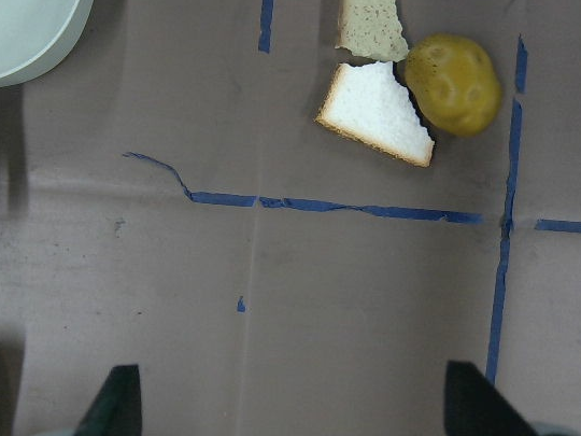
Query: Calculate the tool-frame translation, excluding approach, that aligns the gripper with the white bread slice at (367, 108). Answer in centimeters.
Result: right by 8.7, up by 10.2
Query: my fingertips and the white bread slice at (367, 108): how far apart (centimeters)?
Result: 32.2
